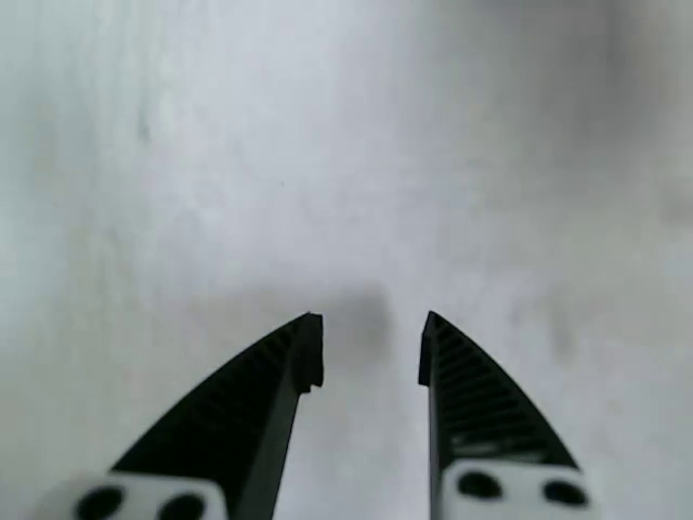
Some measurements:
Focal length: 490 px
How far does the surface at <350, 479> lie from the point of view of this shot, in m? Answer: 0.137
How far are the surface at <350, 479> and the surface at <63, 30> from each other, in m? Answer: 0.166
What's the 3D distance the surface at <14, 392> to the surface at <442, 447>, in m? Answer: 0.134
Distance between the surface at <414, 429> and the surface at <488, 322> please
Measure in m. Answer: 0.036
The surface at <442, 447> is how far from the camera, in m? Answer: 0.085
